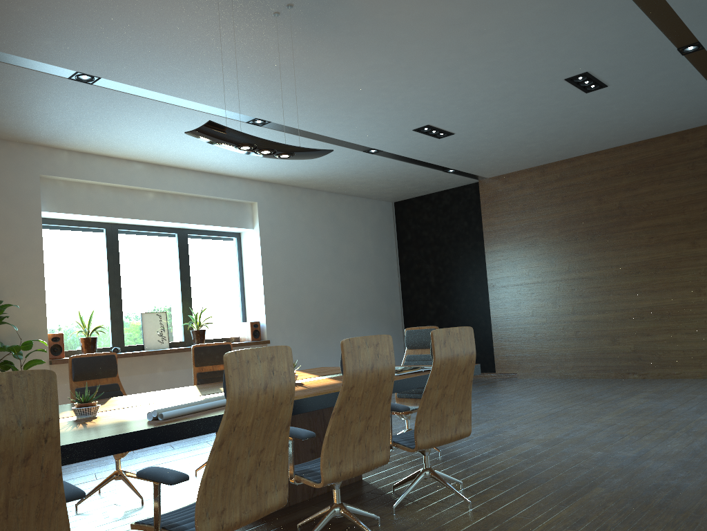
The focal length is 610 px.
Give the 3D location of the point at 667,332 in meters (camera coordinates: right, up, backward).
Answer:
(4.82, -0.60, -9.36)

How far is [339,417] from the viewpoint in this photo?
3092 mm

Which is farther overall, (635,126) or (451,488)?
(635,126)

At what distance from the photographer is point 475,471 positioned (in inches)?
185

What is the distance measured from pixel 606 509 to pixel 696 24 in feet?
15.2

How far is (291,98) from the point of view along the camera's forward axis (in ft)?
22.0

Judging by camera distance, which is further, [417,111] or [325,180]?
[325,180]

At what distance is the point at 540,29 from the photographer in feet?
18.1

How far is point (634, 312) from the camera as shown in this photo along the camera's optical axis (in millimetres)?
9681

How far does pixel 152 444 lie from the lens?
273cm

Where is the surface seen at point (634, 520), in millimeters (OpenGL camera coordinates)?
(1543, -1241, -3355)

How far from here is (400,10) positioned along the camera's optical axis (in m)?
5.00

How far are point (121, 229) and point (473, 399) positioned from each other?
18.5 feet

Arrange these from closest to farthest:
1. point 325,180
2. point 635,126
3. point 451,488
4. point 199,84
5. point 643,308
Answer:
point 451,488
point 199,84
point 635,126
point 643,308
point 325,180

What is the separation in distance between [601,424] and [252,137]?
14.5ft

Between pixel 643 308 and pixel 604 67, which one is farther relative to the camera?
pixel 643 308

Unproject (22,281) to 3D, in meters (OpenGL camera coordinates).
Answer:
(-3.96, 0.15, -7.32)

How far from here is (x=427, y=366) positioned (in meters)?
5.13

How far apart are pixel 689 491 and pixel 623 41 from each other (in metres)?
4.26

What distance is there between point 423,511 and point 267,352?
6.07 feet

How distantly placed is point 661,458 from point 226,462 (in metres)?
3.63

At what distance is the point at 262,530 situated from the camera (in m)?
3.68

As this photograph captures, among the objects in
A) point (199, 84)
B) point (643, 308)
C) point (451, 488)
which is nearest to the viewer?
point (451, 488)
